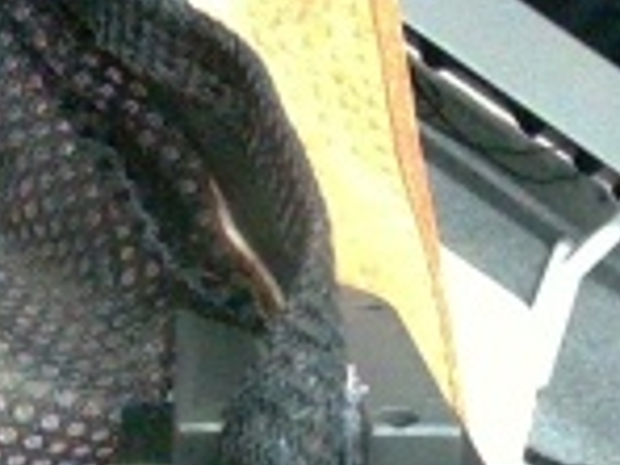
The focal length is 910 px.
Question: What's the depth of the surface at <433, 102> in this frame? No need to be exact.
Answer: Around 2.2 meters.

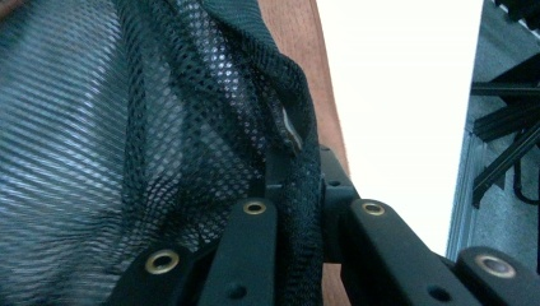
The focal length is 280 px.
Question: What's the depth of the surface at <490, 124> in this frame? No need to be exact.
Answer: Around 1.1 meters.

